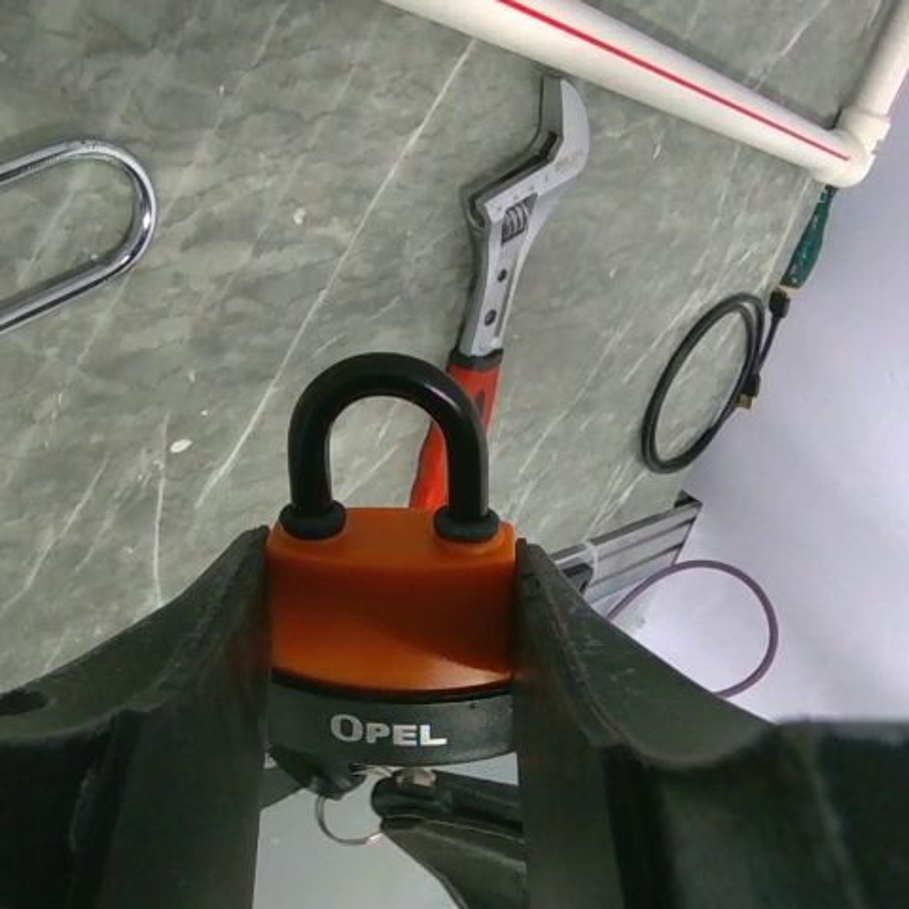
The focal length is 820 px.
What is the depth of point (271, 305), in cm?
30.3
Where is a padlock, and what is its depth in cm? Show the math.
Position in the image: (387, 576)
Endpoints: (267, 559), (514, 559)
Apparent span = 514 - 267 = 247 px
True span ~ 4.0 cm
Distance = focal length * true span / apparent span = 820 * 4.0 / 247 = 13.3 cm
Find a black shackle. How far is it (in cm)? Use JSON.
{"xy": [364, 377], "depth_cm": 12.5}
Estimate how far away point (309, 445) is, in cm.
13.0
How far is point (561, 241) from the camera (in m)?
0.409
